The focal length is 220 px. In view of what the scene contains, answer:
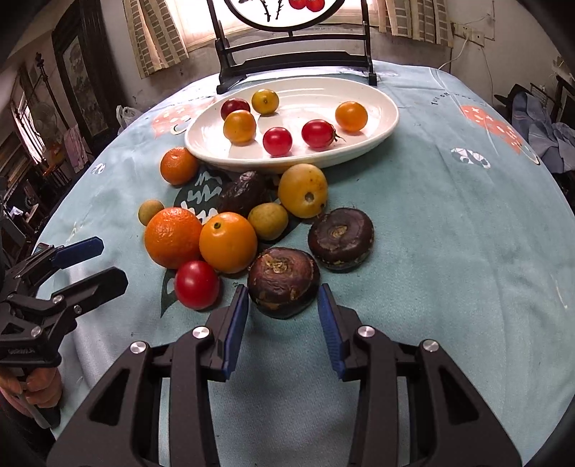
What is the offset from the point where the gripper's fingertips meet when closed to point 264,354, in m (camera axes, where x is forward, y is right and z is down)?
(-0.019, -0.012, 0.031)

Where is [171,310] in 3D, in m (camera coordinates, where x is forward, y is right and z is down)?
(0.133, -0.079, 0.053)

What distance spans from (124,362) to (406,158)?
0.253m

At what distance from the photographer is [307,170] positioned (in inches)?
5.69

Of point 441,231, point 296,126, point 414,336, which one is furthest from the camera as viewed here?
point 296,126

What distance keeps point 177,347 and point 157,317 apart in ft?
0.288

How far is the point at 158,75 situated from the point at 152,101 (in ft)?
0.681

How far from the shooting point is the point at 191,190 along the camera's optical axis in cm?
21.6

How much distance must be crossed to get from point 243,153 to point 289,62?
1.205 feet

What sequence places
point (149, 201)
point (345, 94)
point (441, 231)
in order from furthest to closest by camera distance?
point (345, 94)
point (149, 201)
point (441, 231)

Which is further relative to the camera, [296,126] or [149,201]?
[296,126]

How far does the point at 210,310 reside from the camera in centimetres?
13.2

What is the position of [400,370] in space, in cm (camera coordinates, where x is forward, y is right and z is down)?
(6.2, 4.3, 5.0)

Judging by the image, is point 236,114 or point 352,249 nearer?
point 352,249

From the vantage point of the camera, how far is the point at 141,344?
0.210ft

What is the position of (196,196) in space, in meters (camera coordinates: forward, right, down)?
(0.207, -0.088, -0.038)

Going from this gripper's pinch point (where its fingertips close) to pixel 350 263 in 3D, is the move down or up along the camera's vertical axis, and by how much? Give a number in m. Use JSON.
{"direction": "up", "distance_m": 0.020}

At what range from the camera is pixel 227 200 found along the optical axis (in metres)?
0.154

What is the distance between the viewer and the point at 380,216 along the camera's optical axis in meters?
0.152

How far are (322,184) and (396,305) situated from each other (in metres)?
0.091

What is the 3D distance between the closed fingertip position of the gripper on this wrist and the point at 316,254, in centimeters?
3.0

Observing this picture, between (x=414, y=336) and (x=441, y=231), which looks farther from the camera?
(x=441, y=231)

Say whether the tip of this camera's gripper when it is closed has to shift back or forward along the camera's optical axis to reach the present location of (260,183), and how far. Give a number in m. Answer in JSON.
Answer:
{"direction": "forward", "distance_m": 0.027}

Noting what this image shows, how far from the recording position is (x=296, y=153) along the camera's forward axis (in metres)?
0.205

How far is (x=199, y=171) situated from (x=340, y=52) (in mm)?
427

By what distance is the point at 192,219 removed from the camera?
0.140 m

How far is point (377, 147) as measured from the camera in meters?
0.203
